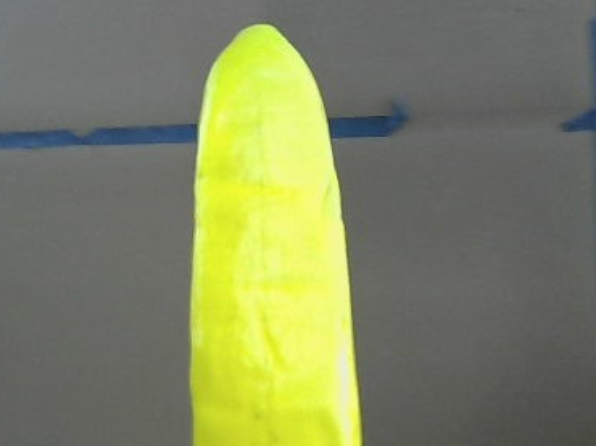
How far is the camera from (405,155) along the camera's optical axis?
1.190ft

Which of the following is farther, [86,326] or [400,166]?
[86,326]

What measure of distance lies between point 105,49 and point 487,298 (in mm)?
250

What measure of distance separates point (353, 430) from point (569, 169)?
0.236 m

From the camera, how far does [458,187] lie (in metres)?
0.354

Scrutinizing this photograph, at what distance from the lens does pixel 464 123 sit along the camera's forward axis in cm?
35.5

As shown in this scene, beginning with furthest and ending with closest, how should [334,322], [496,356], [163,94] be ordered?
[163,94] → [496,356] → [334,322]

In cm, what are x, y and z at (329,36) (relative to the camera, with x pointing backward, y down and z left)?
(-38.1, -9.6, -1.6)

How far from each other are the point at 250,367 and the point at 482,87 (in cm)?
25.3

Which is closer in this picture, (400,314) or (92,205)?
(400,314)

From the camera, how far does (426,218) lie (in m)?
0.357

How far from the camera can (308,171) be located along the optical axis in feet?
0.500

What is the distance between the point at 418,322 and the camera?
13.94 inches

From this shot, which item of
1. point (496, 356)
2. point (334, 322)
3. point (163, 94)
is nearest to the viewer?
point (334, 322)

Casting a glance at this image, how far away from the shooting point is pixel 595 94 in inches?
13.38

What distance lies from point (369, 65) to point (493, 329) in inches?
5.41

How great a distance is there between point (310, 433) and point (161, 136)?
0.962 feet

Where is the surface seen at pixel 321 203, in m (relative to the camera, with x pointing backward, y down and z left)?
(-0.151, -0.004, -0.005)

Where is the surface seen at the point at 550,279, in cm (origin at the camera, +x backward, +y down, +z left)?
(-33.9, 2.4, -10.8)

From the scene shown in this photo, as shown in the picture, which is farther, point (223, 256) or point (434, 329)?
point (434, 329)

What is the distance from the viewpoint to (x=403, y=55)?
1.206 feet

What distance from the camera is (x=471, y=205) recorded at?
0.351 metres

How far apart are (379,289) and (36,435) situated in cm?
21.0
